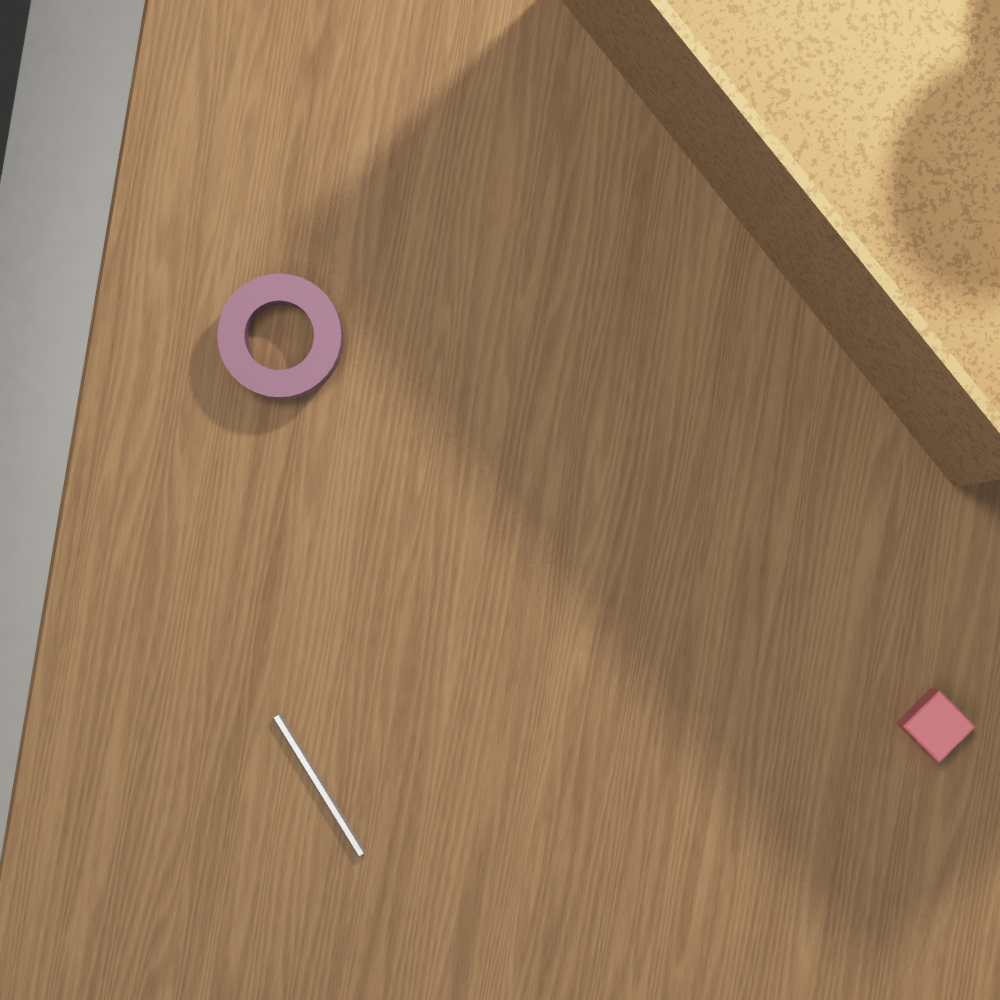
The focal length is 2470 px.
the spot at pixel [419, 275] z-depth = 115 centimeters
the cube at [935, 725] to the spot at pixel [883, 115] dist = 28 centimeters
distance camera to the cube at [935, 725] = 112 centimeters
